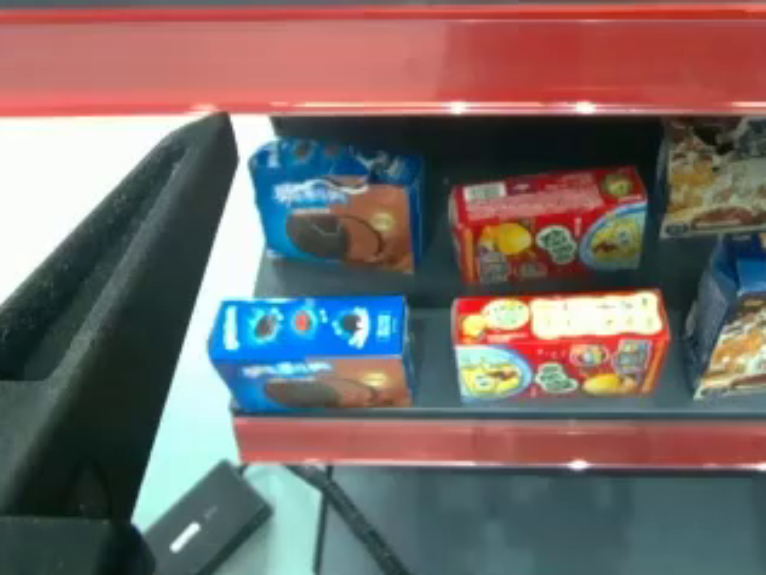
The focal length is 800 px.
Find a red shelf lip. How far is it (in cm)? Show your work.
Location: (536, 59)
Edge pixels: (580, 6), (580, 112)
Apparent span = 112 - 6 = 106 px
Physical span ~ 3.9 cm
Distance = focal length * physical span / apparent span = 800 * 3.9 / 106 = 29.4 cm
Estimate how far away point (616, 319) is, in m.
0.543
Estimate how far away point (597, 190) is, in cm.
59.4
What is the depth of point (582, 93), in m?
0.291
